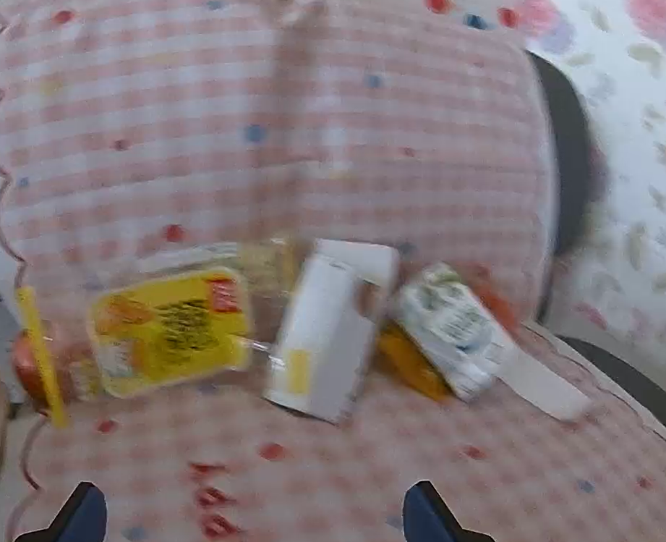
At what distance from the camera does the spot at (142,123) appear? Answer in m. 0.304
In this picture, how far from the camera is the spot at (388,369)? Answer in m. 0.381
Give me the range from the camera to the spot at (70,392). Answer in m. 0.274
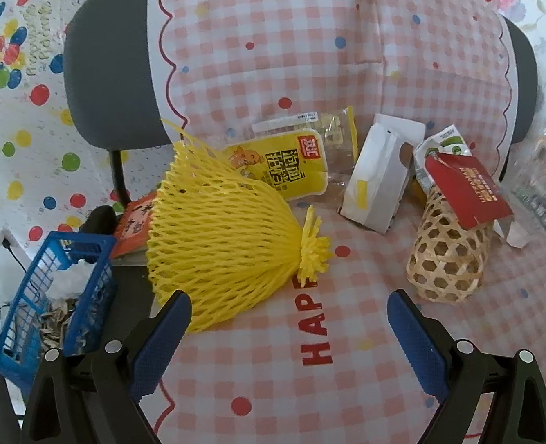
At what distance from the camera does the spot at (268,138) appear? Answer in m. 0.287
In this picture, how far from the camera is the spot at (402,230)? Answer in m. 0.265
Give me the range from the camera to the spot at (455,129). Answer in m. 0.226
